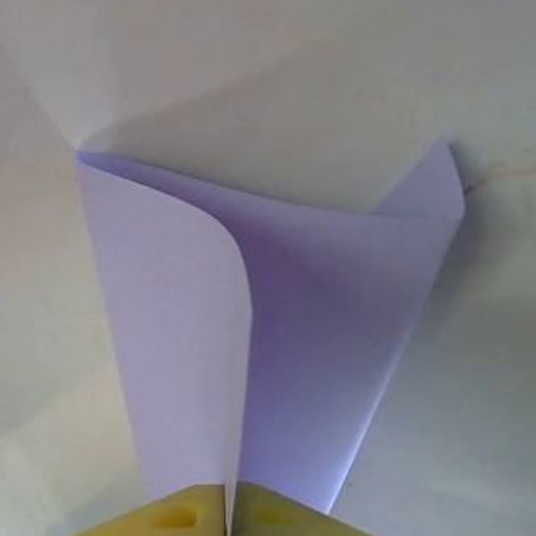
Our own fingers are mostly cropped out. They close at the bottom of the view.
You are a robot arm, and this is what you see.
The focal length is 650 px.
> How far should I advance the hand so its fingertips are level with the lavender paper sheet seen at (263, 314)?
2.6 cm.
